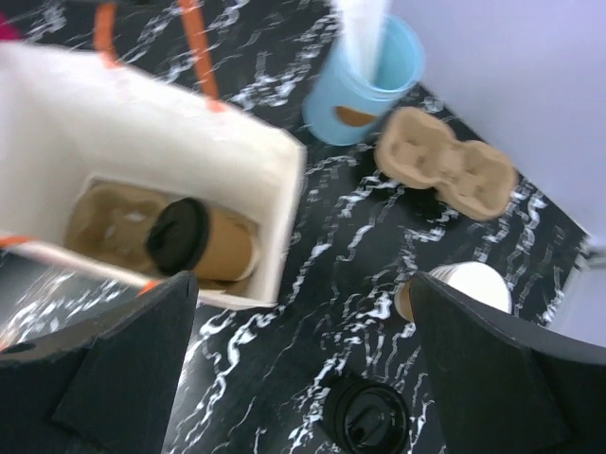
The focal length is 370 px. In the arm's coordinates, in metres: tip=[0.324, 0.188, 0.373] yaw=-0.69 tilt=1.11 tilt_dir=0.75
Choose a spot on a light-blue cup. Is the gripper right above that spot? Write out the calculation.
Light-blue cup: at (339, 87)
Going straight down, the gripper lands at: (237, 305)
Offset right in the image ≈ 0.106 m
Offset up in the image ≈ 0.258 m
Image right, in the arm's axes = (cos(yaw), sin(yaw)) = (cos(-0.69), sin(-0.69)) = (0.771, -0.637)
Image up, in the arm's axes = (-sin(yaw), cos(yaw)) = (0.637, 0.771)
Move = offset right × image right + offset up × image up = 0.106 × (0.771, -0.637) + 0.258 × (0.637, 0.771) = (0.246, 0.131) m
Target = tip + move = (0.324, 0.188) + (0.246, 0.131) = (0.570, 0.319) m
Distance to move = √(0.246² + 0.131²) = 0.279 m
Lined up (within 0.02 m)? 0.279 ≥ 0.02, so no
